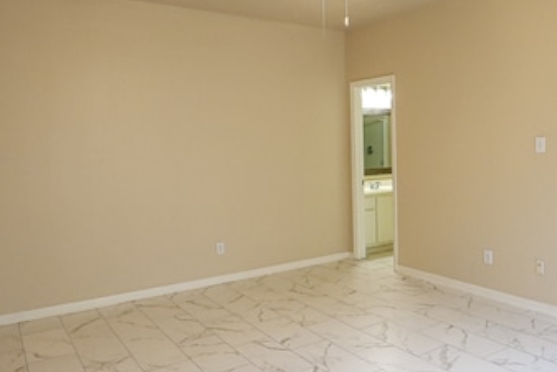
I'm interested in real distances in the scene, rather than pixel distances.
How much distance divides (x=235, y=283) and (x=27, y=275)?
181 centimetres

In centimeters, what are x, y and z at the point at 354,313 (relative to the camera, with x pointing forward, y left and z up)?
(405, -65, -106)

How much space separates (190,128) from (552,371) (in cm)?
364

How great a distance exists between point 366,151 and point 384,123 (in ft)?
1.63

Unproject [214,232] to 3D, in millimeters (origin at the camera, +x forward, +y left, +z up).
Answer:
(5034, 618, -455)

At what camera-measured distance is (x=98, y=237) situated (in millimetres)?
4521

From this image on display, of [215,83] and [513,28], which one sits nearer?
[513,28]

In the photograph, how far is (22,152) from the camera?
4.20 metres

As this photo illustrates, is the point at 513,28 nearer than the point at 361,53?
Yes

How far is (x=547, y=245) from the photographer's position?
365 centimetres

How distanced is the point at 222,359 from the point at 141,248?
1715 millimetres

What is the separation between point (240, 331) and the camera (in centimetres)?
380

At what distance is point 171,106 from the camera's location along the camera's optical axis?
4.73 m

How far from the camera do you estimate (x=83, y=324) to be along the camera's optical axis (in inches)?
163

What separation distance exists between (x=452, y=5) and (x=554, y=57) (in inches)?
44.8

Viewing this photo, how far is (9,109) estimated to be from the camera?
4133 millimetres

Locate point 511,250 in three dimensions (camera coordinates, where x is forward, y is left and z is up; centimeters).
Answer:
(393, -199, -55)

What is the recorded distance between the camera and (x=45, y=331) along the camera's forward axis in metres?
4.05

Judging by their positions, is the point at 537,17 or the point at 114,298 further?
the point at 114,298

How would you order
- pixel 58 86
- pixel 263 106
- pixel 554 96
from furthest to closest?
pixel 263 106
pixel 58 86
pixel 554 96

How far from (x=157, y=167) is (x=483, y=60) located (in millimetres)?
3129

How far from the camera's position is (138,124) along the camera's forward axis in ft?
15.1

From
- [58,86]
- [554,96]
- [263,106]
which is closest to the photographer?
[554,96]
